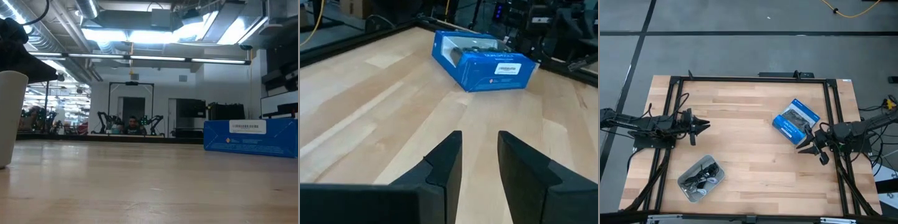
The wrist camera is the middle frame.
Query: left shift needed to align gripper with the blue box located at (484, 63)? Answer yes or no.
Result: No.
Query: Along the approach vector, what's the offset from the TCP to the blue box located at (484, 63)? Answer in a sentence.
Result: The along-axis distance from the fingertips to the blue box located at (484, 63) works out to 14 inches.
